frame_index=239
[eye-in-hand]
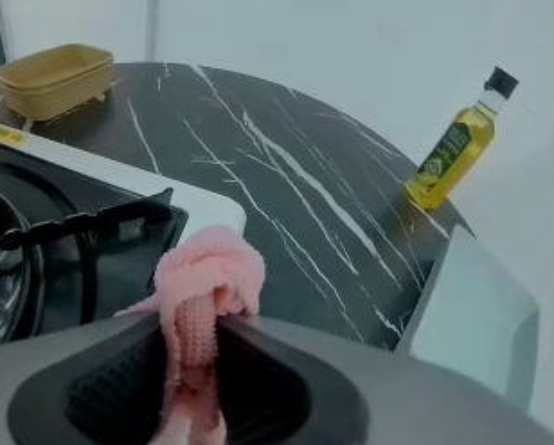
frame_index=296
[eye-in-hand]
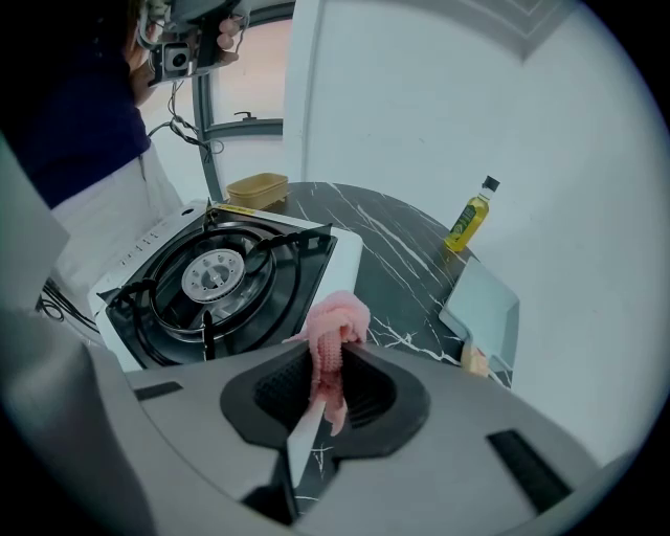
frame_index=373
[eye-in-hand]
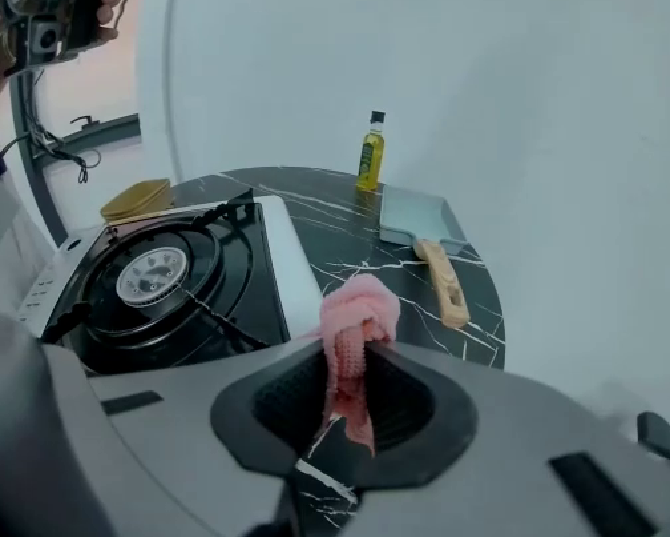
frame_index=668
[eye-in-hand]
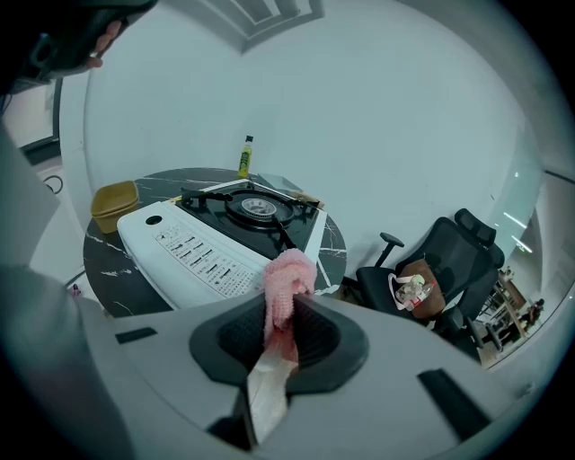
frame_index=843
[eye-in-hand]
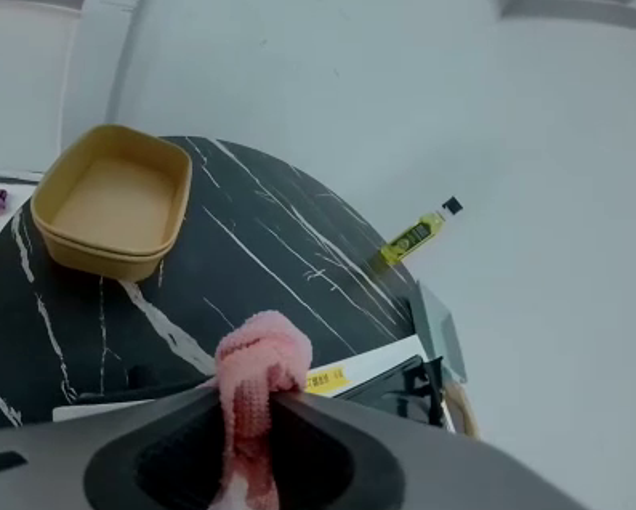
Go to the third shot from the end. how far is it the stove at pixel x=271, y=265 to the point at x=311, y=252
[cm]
The distance is about 15.1 cm.

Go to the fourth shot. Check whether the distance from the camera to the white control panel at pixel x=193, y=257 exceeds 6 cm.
Yep

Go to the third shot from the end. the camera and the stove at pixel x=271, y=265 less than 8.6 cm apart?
Nope

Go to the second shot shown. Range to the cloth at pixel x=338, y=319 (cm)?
I'd say 9.6 cm.

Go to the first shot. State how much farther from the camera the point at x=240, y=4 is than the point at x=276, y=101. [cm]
Roughly 11.3 cm.

